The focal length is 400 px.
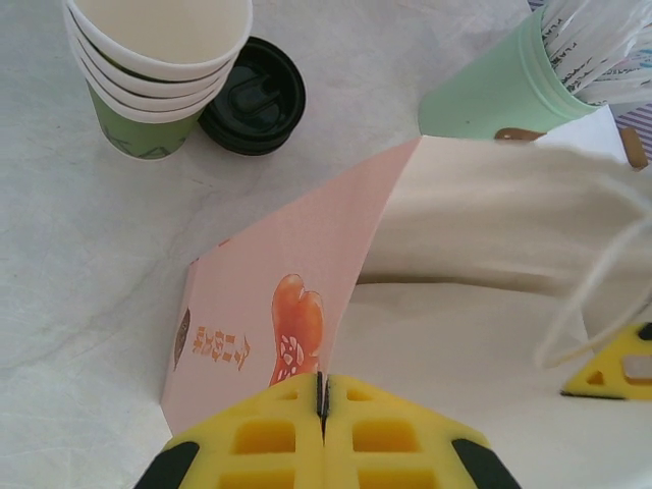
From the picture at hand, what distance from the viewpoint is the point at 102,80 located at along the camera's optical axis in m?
0.21

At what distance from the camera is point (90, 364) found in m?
0.28

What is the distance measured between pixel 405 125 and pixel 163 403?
0.37 m

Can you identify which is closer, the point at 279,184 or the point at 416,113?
the point at 279,184

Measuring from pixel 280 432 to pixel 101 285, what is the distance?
269mm

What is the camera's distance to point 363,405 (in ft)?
0.24

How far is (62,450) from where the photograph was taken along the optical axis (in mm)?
264

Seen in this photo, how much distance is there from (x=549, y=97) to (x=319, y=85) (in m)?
0.22

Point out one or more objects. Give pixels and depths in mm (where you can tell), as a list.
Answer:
- pale marbled table [82,265]: 290 mm
- takeout coffee [255,97]: 340 mm
- pink printed paper bag [275,290]

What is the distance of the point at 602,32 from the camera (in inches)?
11.65

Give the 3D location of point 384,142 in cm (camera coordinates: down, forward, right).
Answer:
(-11.4, 43.8, 7.1)

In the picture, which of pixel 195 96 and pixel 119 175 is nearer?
pixel 195 96

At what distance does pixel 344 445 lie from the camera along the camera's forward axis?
6.3 cm

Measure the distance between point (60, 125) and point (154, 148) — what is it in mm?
79

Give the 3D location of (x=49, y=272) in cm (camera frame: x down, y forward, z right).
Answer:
(1.9, 28.0, -19.1)

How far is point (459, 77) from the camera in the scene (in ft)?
1.37

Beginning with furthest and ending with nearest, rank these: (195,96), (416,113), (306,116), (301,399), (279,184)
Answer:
(416,113), (306,116), (279,184), (195,96), (301,399)

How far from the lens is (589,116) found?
555mm
